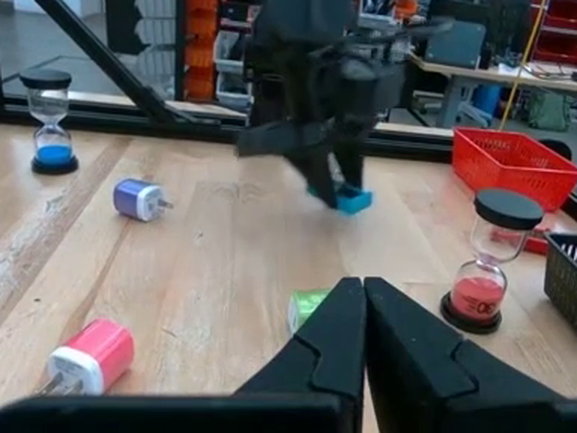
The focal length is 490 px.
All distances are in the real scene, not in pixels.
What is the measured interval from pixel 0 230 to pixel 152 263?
0.133 metres

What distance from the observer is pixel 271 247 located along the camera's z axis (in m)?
0.430

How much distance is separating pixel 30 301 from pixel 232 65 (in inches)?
84.05

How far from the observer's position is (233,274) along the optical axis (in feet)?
1.276

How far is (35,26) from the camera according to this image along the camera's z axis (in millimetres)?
4183

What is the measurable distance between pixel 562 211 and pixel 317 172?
1.062ft

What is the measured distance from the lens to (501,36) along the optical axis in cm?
213.8

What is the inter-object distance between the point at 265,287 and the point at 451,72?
1846mm

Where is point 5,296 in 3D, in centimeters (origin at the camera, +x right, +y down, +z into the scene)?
(-19.0, 5.4, 33.7)

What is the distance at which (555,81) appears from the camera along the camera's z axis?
201.5cm

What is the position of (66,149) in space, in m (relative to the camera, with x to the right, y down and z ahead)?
(-0.232, -0.070, 0.521)

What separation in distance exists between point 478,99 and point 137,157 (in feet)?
11.523

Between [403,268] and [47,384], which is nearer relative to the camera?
[47,384]

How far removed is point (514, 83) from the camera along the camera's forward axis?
1.983m

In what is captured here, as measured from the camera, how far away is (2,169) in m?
0.511

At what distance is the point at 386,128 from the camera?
747 mm

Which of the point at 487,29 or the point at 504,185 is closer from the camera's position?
the point at 504,185

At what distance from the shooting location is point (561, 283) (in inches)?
14.61

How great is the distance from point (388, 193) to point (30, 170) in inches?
15.28

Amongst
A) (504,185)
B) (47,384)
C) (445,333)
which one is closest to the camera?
(445,333)

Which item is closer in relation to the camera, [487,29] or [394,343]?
[394,343]

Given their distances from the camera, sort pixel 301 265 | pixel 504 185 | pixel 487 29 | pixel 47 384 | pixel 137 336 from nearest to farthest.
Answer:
pixel 47 384 < pixel 137 336 < pixel 301 265 < pixel 504 185 < pixel 487 29

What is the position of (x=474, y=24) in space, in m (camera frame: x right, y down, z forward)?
(0.749, -0.773, 1.911)
